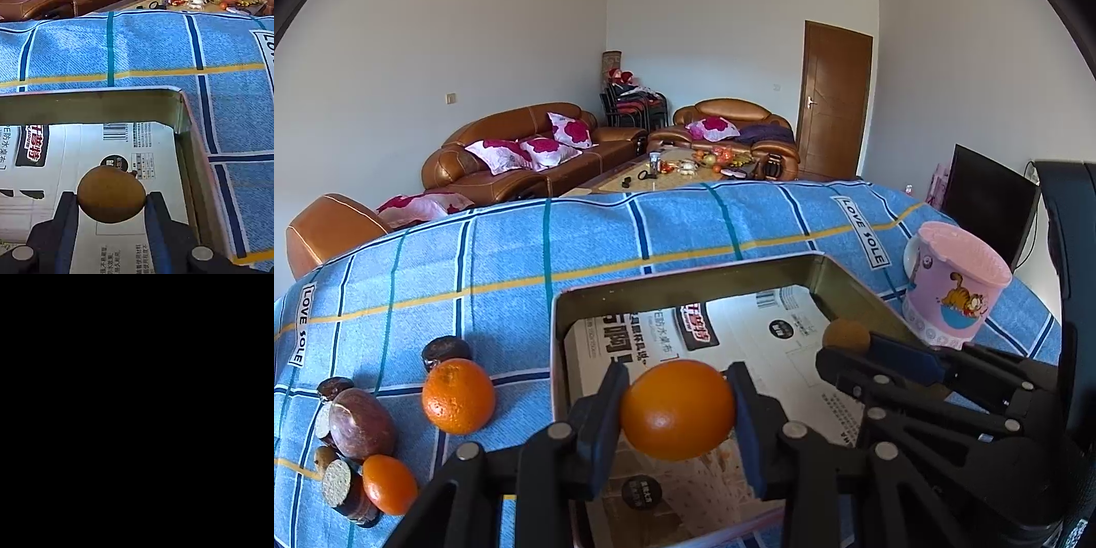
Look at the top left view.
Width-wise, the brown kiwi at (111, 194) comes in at 0.029 m.
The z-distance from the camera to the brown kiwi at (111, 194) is 0.113 m.
